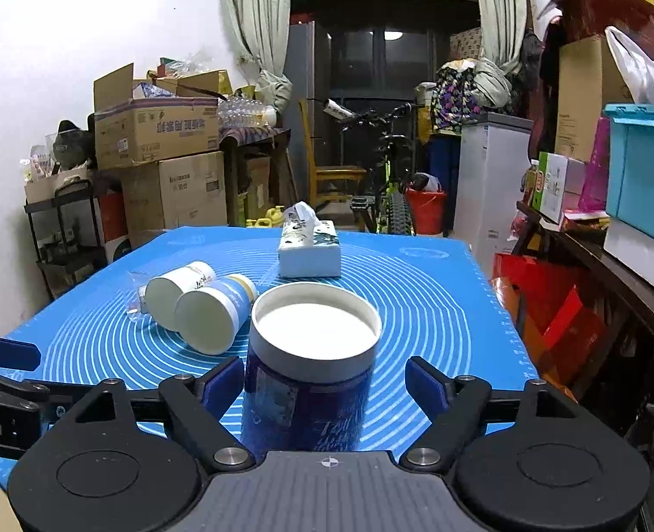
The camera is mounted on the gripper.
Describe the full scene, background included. A black gripper reaches over a table with a blue patterned cover, where a canister, two tipped paper cups and a tissue pack sit. Behind it the room is crowded with stacked cardboard boxes on the left, a bicycle and a red bucket in the middle, and more boxes and a light blue bin on the right. Pale curtains are tied back on both sides of the opening to the darker area at the back.
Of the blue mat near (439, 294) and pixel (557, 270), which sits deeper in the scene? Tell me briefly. pixel (557, 270)
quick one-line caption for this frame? A gripper camera view of a blue-covered table with a white-lidded canister, two paper cups lying on their sides and a tissue box, in a cluttered room.
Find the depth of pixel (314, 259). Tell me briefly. I'd say 0.46 m.
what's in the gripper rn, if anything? Nothing clearly gripped; canister is between the open fingers
